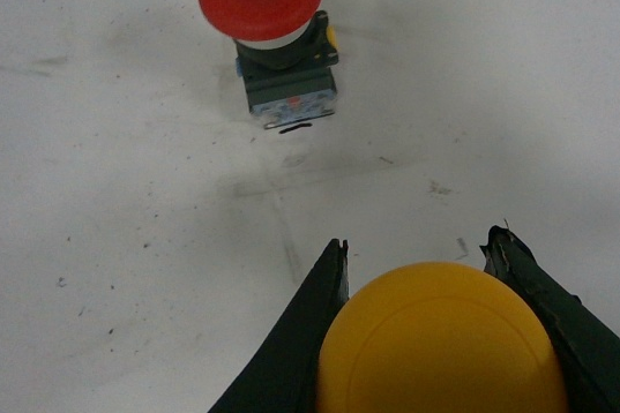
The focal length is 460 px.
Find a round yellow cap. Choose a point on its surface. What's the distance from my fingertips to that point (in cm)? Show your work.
Where the fingertips would meet: pixel (397, 244), depth ≈ 10.0 cm
Round yellow cap: pixel (435, 338), depth ≈ 6.5 cm
Forward = object depth − fingertip depth = 6.5 − 10.0 = -3.5 cm
Right of the fingertips ≈ 0.3 cm
Down from the fingertips ≈ 0.5 cm
Straight-line distance = √(forward² + right² + down²) = √((-3.5)² + 0.3² + 0.5²) = 3.5 cm
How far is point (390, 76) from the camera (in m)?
0.211
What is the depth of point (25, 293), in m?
0.176
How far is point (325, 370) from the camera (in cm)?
6.6
